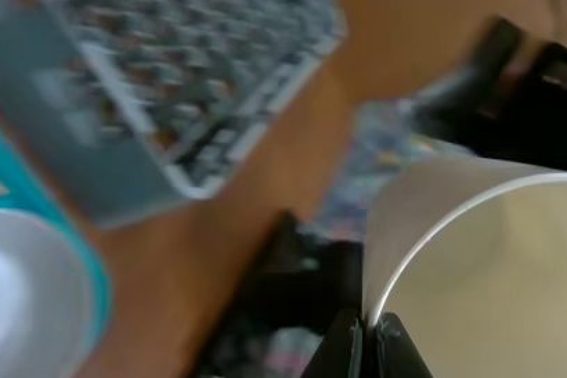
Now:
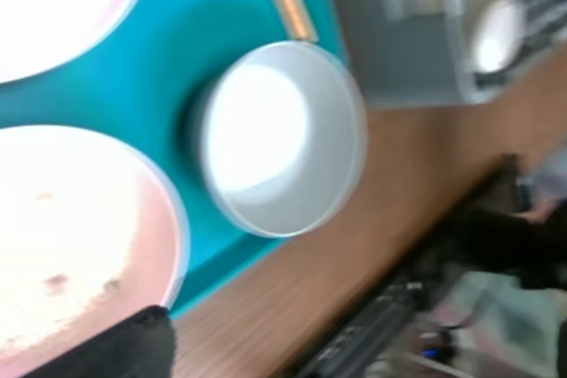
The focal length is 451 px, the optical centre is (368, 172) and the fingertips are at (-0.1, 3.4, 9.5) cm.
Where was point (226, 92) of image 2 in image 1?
out of view
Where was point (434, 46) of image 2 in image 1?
[138, 161]
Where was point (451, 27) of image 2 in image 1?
[144, 141]
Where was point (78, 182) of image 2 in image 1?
out of view
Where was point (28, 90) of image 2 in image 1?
out of view
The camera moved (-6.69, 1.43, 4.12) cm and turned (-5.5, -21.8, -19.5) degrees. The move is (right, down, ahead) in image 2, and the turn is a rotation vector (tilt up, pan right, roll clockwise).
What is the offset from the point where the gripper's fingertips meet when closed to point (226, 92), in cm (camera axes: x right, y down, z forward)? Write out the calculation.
Match in image 1: out of view, so can't triangulate
Depth by eye ≈ 28.3 cm
Right of the camera = (x − centre x) × depth / focal length = (226 − 368) × 28.3 / 451 = -8.9 cm
Down from the camera = (y − centre y) × depth / focal length = (92 − 172) × 28.3 / 451 = -5.0 cm
From the fingertips = (right, down, depth) − fingertips = (-8.9, -5.0, 28.3) − (-0.1, 3.4, 9.5) = (-8.8, -8.4, 18.8) cm
Between the fingers? no
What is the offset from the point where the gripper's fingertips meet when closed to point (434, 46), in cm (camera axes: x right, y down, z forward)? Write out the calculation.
Match in image 1: (138, 161)
Lens distortion: small
Corrected for the turn = (138, 161) rotated by (5.5, 21.8, 19.5) degrees = (344, 79)
Parallax in x = 344 − 434 = -90 px
Pixels from centre = 344 − 368 = -24 px
Depth = (focal length × move right − pixels from centre × move ahead) / parallax = (451 × (-6.69) − (-24) × 4.12) / (-90) = (-3017.19 − (-98.88)) / (-90) = -2918.31 / (-90) = 32.4 cm
Right of the camera = (x − centre x) × depth / focal length = (434 − 368) × 32.4 / 451 = 4.7 cm
Down from the camera = (y − centre y) × depth / focal length = (46 − 172) × 32.4 / 451 = -9.1 cm
From the fingertips = (right, down, depth) − fingertips = (4.7, -9.1, 32.4) − (-0.1, 3.4, 9.5) = (4.8, -12.5, 22.9) cm
Between the fingers? no
